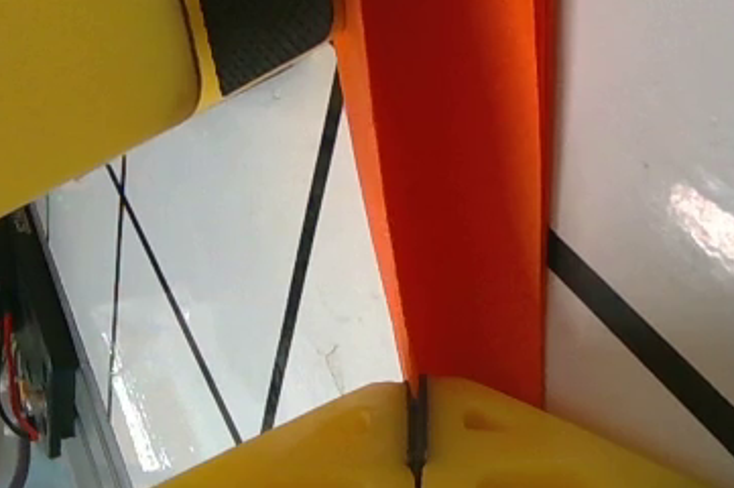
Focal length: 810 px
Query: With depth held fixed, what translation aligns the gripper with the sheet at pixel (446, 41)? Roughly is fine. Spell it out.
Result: right zero centimetres, then up four centimetres
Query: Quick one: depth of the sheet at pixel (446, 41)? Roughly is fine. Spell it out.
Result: nine centimetres
